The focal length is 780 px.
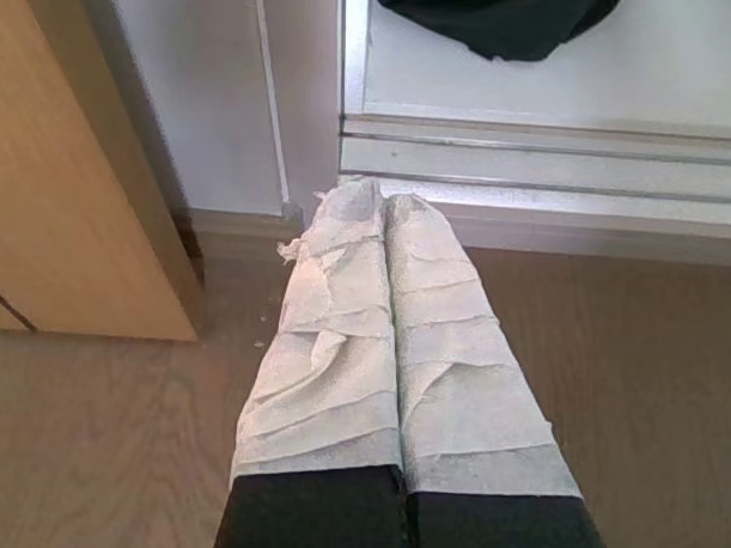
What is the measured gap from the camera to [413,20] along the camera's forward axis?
2.516 ft

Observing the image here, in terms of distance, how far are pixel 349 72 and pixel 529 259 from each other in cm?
26.0

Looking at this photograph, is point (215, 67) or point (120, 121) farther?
point (215, 67)

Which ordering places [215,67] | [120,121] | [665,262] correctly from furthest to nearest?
1. [665,262]
2. [215,67]
3. [120,121]

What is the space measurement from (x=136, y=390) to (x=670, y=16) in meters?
0.662

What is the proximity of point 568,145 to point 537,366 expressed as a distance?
0.216 meters

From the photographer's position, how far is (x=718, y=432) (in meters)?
0.739

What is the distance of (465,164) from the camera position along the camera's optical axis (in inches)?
29.86

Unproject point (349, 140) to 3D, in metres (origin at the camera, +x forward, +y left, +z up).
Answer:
(0.759, 0.016, 0.131)

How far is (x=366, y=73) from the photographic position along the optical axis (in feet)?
2.548

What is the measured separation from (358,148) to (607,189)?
239 millimetres

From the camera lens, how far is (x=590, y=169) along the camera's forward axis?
0.761 meters

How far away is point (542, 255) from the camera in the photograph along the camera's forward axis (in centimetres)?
80.1

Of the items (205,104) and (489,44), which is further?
(489,44)

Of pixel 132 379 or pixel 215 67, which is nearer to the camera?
pixel 215 67

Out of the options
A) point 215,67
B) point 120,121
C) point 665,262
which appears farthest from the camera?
point 665,262

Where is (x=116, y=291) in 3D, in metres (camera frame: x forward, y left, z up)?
(0.602, 0.197, -0.014)

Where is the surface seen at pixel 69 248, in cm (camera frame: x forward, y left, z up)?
(53.0, 20.7, 1.8)

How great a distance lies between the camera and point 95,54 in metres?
0.389

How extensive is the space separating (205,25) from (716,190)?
0.515 meters

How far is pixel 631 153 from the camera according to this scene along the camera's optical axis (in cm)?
76.9

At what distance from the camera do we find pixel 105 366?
726mm

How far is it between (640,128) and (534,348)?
241 mm
